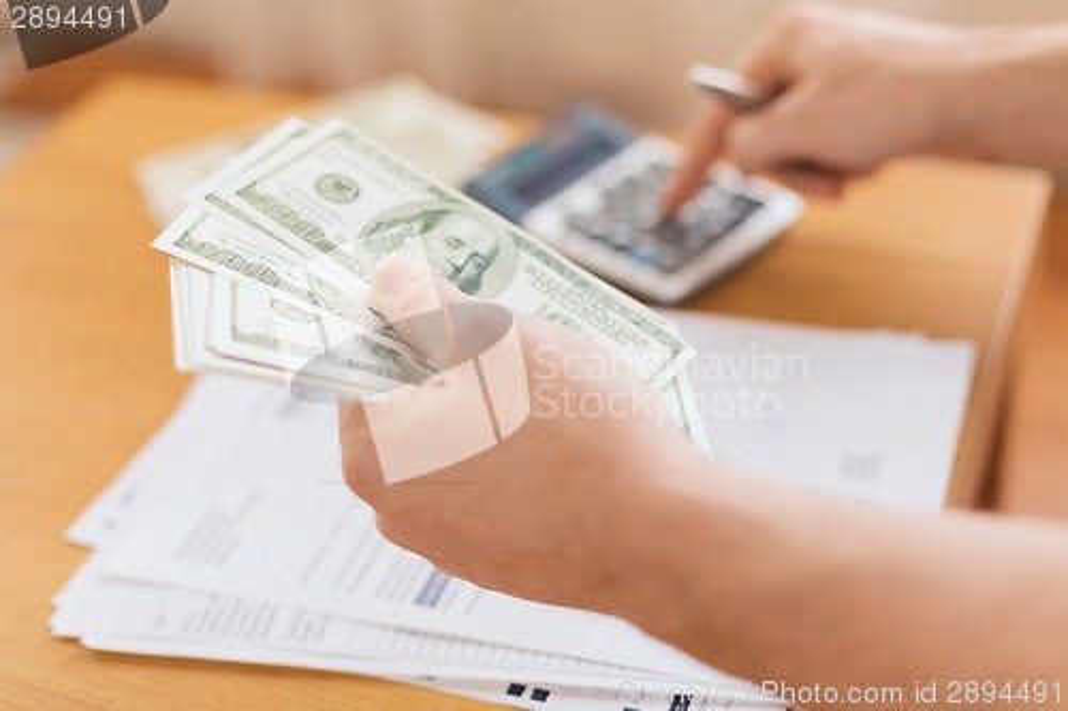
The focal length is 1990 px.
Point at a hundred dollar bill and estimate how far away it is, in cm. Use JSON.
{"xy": [438, 231], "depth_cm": 62.4}
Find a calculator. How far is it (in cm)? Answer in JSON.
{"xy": [620, 203], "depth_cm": 80.9}
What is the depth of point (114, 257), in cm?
81.6
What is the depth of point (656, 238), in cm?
78.6
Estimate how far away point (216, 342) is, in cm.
57.9
